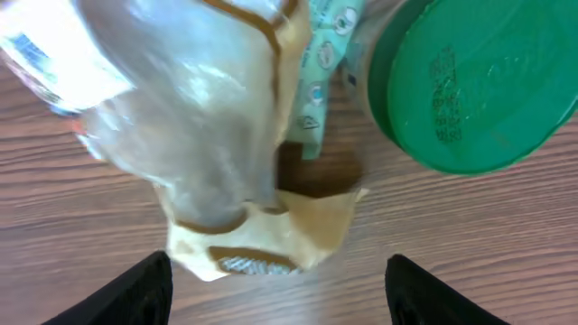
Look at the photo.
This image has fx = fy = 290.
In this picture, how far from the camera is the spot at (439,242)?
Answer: 0.226 metres
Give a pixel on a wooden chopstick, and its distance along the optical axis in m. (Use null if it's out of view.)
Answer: null
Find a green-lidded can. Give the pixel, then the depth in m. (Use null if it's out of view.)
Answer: (470,81), 0.093 metres
